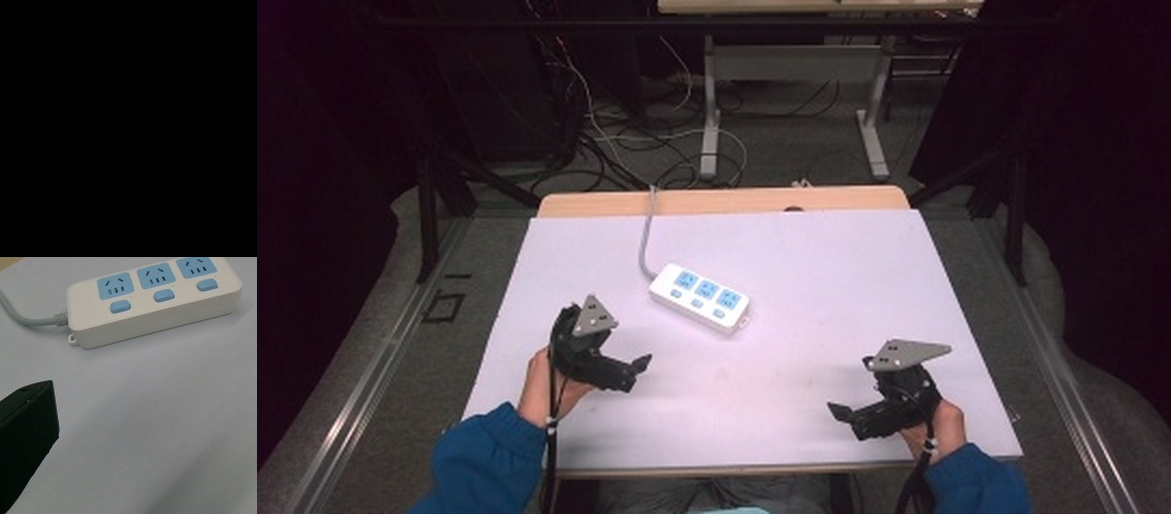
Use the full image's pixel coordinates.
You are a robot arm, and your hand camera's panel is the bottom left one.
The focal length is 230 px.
**Need depth of the strip @ (156, 297) from the camera. Reply in plain English.**
Depth: 213 mm.

**Need depth of the spot at pixel (201, 278) from the camera. Reply in plain English.**
Depth: 219 mm.

**Need depth of the spot at pixel (203, 332) from the camera. Reply in plain English.**
Depth: 222 mm.

**Need depth of the spot at pixel (151, 469) from the camera. Reply in plain English.**
Depth: 170 mm.

**Need depth of the spot at pixel (186, 440) from the camera. Reply in plain English.**
Depth: 175 mm.

